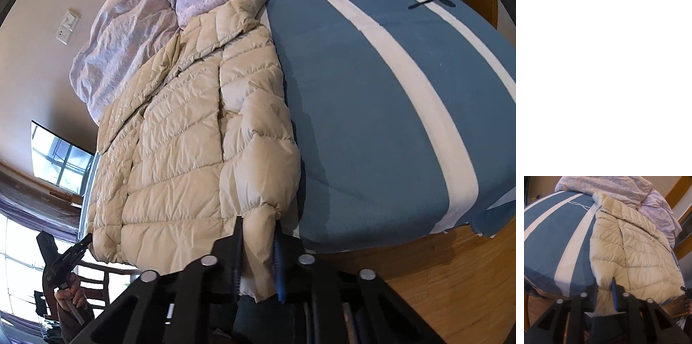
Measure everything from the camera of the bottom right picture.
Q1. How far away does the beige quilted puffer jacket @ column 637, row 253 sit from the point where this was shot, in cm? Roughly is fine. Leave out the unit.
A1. 19

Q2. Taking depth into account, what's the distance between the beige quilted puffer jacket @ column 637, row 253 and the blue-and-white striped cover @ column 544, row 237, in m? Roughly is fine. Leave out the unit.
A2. 0.22

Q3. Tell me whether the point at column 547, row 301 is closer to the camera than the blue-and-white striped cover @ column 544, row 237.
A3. No.

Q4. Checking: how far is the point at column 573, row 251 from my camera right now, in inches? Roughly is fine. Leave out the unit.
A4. 5

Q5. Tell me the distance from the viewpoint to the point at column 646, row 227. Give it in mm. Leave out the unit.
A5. 307

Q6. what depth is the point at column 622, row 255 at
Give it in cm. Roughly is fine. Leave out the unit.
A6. 16

